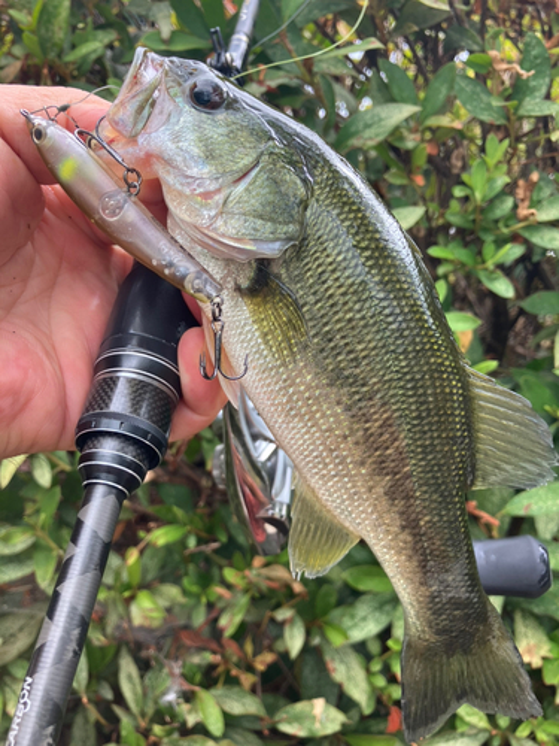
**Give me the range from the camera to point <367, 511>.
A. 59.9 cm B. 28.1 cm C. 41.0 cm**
B.

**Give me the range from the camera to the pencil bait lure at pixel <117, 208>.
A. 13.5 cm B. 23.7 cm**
B.

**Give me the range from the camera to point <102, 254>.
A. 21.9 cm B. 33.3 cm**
B.

